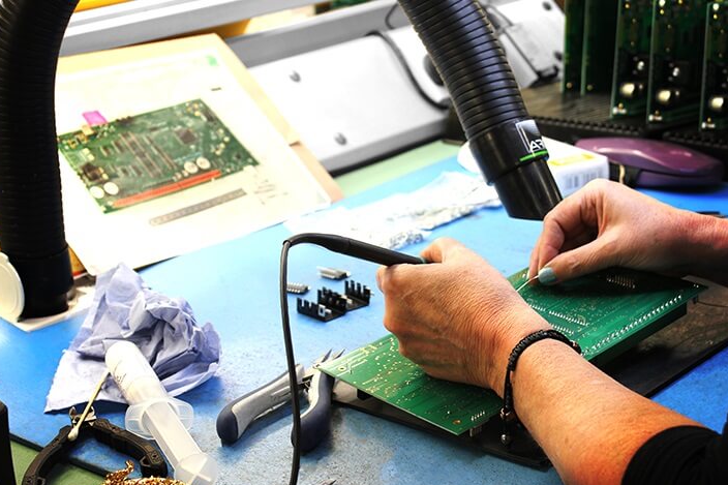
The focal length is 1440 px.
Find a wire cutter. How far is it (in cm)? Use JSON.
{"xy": [101, 435], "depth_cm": 100.2}
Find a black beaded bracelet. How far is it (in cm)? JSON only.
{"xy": [514, 363], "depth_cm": 92.4}
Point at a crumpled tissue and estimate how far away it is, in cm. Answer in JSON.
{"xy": [141, 328], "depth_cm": 109.6}
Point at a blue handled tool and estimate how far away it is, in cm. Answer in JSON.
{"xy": [279, 397], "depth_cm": 101.9}
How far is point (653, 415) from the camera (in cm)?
85.6
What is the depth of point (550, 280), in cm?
107.8
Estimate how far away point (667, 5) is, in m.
1.45
